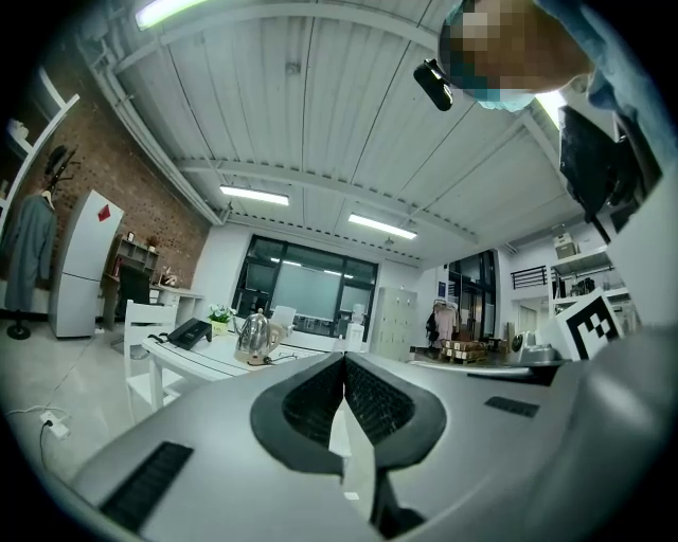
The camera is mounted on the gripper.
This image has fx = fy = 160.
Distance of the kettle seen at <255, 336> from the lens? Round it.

60cm.

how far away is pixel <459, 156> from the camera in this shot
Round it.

130cm.

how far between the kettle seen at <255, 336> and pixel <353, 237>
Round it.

359cm.

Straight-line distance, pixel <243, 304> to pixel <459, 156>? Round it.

490cm.

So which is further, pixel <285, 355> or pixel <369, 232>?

Pixel <369, 232>.

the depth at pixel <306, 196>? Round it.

264cm.

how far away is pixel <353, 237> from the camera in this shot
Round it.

393cm.

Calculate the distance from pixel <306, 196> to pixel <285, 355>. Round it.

261cm.

